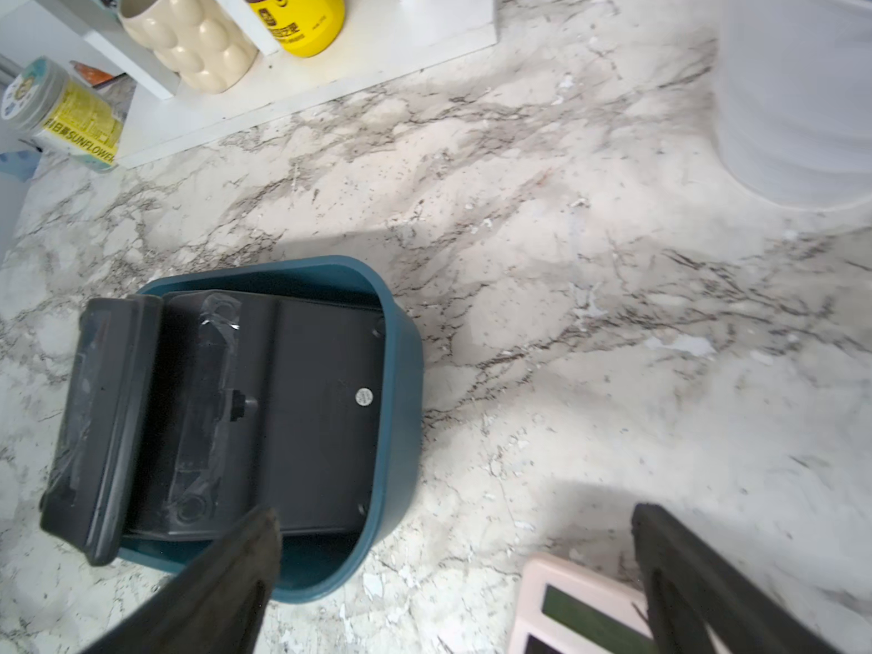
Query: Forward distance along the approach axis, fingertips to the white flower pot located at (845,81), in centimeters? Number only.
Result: 8.0
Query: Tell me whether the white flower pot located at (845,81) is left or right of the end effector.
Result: right
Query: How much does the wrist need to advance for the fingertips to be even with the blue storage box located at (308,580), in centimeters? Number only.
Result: 4.2
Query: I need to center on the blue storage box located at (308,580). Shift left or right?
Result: left
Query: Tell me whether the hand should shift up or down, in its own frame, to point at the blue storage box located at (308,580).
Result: down
